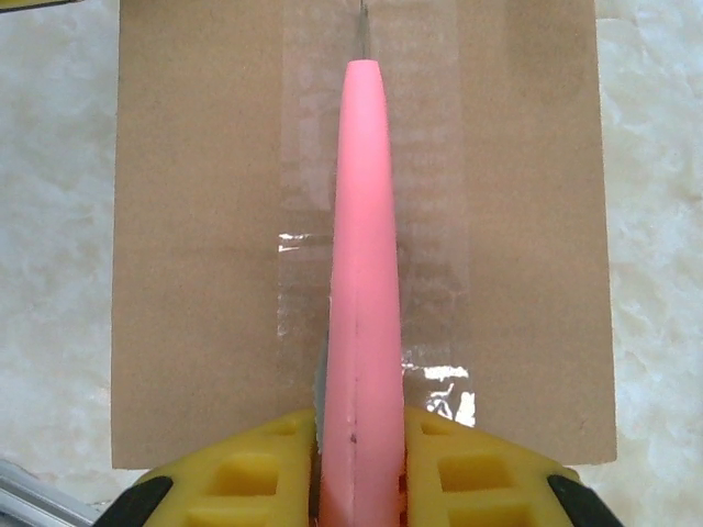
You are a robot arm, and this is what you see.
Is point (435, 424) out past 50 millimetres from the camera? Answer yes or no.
yes
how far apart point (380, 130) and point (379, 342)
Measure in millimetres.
about 44 millimetres
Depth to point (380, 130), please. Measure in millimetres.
about 89 millimetres
